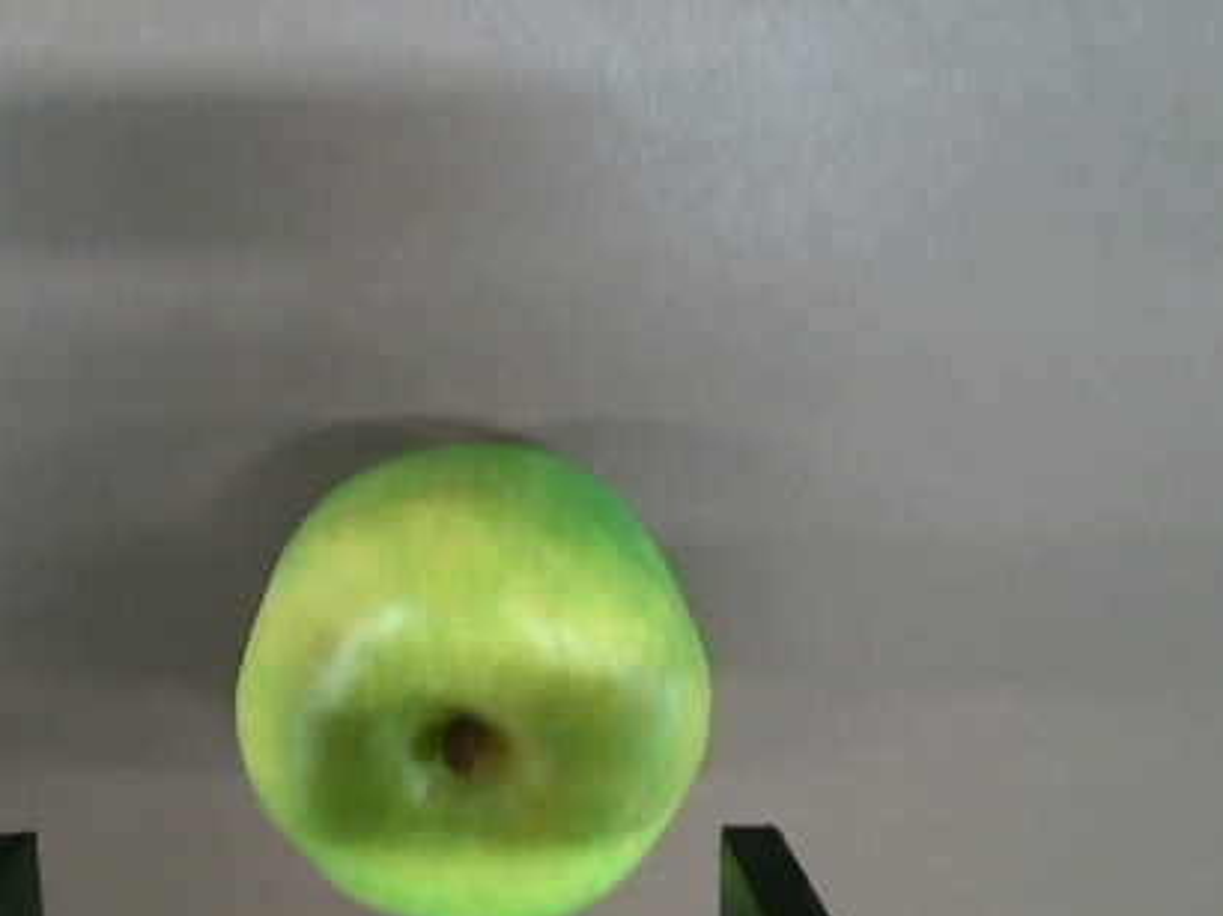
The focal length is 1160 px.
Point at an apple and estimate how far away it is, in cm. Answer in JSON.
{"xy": [472, 678], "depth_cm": 17.5}
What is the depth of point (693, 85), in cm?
21.4
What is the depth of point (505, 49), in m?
0.213
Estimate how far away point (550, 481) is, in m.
0.195
